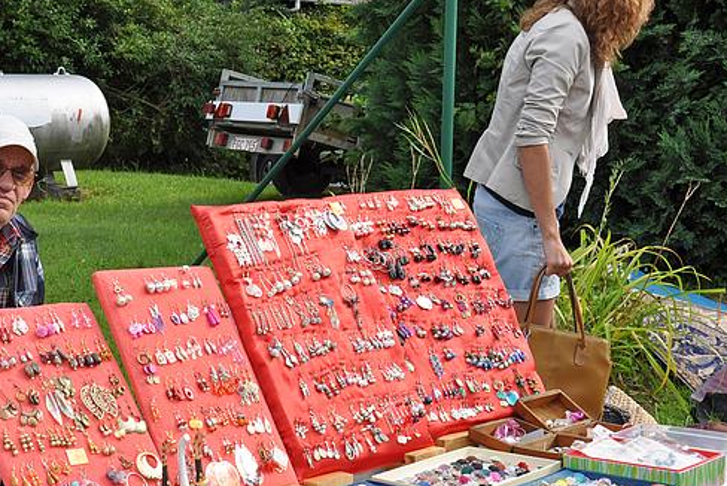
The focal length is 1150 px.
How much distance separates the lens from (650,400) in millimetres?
5327

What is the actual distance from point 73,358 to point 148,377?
14cm

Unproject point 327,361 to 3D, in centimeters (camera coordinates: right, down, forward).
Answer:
(-8, 25, 245)

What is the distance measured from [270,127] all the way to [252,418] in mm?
9126

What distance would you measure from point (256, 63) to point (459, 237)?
47.9 ft

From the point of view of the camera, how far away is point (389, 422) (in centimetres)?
250

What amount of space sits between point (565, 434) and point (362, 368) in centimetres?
54

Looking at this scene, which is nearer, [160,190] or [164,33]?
[160,190]

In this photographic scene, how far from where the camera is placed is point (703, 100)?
7.25 m

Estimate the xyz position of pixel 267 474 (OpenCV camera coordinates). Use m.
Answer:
(-0.18, 0.44, 2.19)

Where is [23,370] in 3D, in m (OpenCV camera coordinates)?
(-0.58, 0.22, 1.93)

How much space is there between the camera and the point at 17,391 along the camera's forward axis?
190 cm

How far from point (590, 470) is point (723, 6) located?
5500 mm

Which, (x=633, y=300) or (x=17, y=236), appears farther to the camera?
(x=633, y=300)

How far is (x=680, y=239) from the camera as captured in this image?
7.42 meters

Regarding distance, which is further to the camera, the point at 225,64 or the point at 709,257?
the point at 225,64

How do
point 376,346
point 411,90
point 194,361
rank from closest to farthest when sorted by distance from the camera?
1. point 194,361
2. point 376,346
3. point 411,90

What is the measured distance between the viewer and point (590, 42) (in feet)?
11.6

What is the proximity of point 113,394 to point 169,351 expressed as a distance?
16 cm

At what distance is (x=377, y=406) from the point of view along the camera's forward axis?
250 cm

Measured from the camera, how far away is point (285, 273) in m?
2.48

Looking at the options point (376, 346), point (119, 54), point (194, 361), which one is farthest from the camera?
point (119, 54)

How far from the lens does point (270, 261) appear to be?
247 cm
